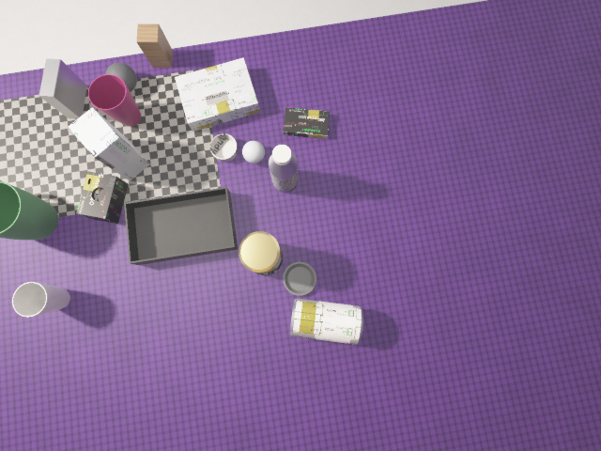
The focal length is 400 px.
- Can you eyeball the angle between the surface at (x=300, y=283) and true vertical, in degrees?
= 90
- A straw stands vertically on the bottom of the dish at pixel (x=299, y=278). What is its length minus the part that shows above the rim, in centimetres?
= 0.8
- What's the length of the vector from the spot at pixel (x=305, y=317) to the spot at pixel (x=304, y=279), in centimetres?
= 9.1
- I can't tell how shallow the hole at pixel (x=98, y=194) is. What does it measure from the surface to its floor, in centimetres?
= 0.8
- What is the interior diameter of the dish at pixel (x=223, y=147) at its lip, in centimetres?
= 4.8
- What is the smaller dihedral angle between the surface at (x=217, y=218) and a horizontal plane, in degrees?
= 0
